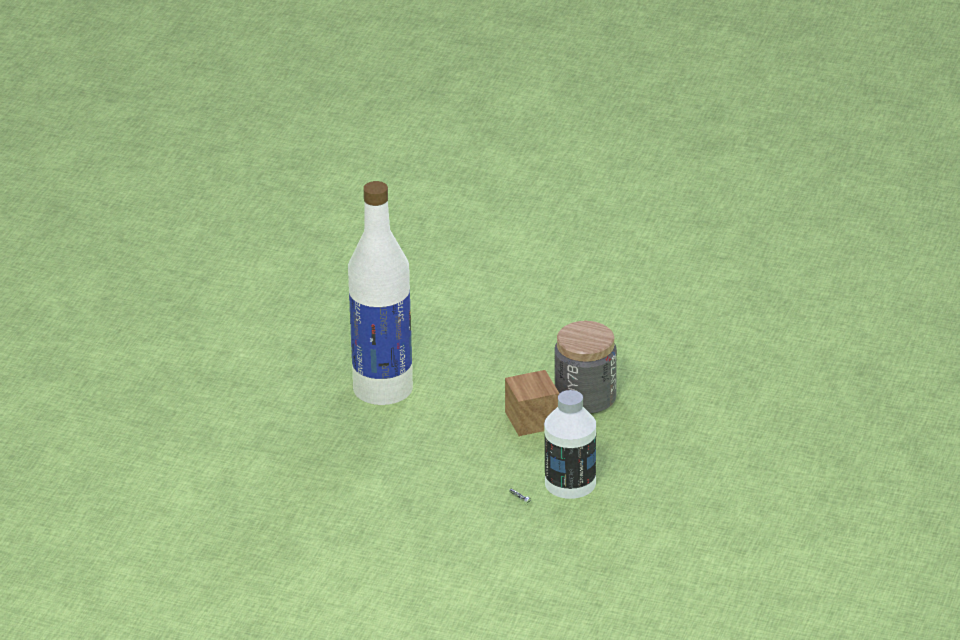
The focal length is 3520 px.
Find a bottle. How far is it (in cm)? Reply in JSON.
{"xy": [380, 307], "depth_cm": 436.2}
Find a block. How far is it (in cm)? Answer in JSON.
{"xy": [530, 401], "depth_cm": 436.3}
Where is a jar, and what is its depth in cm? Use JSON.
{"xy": [587, 363], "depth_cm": 437.6}
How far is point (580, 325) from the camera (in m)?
4.415
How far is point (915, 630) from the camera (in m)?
4.068
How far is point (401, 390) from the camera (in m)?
4.445
